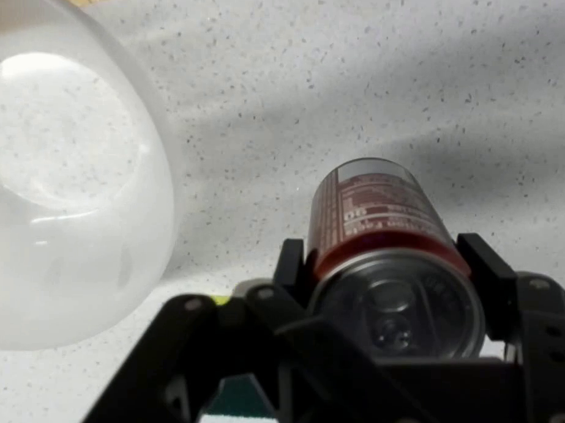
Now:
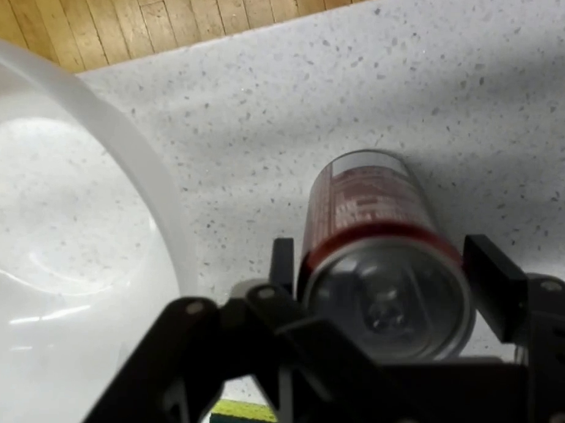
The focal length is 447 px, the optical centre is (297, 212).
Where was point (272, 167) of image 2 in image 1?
[237, 87]
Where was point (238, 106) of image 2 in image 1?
[206, 35]
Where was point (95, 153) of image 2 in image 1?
[87, 81]
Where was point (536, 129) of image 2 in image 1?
[448, 43]
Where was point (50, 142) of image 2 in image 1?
[48, 73]
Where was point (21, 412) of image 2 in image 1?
[41, 308]
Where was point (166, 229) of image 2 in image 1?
[156, 115]
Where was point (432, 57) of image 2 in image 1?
out of view
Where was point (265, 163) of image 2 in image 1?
[231, 83]
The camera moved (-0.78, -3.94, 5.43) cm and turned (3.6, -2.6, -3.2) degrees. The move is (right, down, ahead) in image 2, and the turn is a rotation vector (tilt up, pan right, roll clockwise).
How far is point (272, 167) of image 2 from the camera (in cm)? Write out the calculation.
In image 1: (237, 87)
Lens distortion: small
Corrected for the turn = (237, 87) rotated by (-3.6, 2.6, 3.2) degrees = (264, 115)
Disparity in y = 115 - 167 = -52 px
Pixels from centre = 115 - 212 = -97 px
Depth = (focal length * move down - pixels from centre * move ahead) / disparity = (447 * (-3.94) - (-97) * 5.43) / (-52) = (-1761.18 - (-526.71)) / (-52) = -1234.47 / (-52) = 23.7 cm
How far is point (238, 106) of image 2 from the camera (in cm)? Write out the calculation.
In image 1: (206, 35)
Lens distortion: small
Corrected for the turn = (206, 35) rotated by (-3.6, 2.6, 3.2) degrees = (238, 64)
Disparity in y = 64 - 106 = -42 px
Pixels from centre = 64 - 212 = -148 px
Depth = (focal length * move down - pixels from centre * move ahead) / disparity = (447 * (-3.94) - (-148) * 5.43) / (-42) = (-1761.18 - (-803.64)) / (-42) = -957.54 / (-42) = 22.8 cm
